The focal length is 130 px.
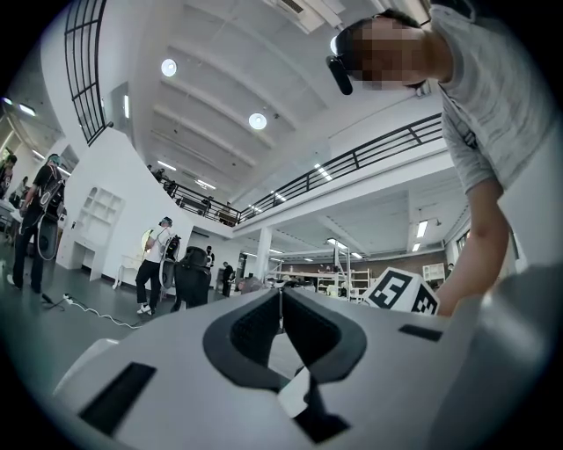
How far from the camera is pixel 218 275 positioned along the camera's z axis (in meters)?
5.412

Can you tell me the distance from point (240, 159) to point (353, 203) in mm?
5687

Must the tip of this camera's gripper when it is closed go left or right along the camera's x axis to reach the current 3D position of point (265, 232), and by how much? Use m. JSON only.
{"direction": "left", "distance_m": 0.428}

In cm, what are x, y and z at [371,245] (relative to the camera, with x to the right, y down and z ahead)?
(381.4, 95.1, 487.6)

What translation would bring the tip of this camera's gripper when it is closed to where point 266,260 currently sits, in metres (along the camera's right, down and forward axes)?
(-0.385, 0.942, 3.305)

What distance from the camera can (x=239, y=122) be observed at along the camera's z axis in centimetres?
423.2

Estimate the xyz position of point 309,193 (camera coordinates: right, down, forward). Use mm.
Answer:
(602, -613, 2703)

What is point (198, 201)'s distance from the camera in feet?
17.111

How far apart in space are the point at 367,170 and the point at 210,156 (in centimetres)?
672.9

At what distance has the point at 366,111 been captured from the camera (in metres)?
2.566

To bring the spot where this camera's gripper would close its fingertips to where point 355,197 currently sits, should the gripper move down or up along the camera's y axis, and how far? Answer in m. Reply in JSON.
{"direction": "up", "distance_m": 0.477}

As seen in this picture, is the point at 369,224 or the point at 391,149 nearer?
the point at 391,149

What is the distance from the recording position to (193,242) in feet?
16.025

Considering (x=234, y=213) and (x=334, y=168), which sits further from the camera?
(x=234, y=213)

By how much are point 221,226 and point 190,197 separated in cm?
191.7

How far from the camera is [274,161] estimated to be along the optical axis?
16.538 ft

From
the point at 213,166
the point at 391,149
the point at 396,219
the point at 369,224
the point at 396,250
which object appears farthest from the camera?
the point at 213,166

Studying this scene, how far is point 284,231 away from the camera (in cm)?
479.2

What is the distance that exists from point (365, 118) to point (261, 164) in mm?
4408

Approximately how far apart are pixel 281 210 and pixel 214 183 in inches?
240.03

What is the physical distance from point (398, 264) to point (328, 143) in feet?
19.591

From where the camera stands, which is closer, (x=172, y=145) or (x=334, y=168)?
(x=334, y=168)

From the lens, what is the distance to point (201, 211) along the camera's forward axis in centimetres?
509.7

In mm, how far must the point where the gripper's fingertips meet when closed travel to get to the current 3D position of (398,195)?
3225

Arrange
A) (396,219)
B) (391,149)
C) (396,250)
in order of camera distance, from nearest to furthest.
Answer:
(391,149)
(396,219)
(396,250)

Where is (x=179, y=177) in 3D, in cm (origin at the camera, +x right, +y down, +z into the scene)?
(-601.6, -268.3, 654.4)

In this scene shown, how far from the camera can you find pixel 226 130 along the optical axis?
4665mm
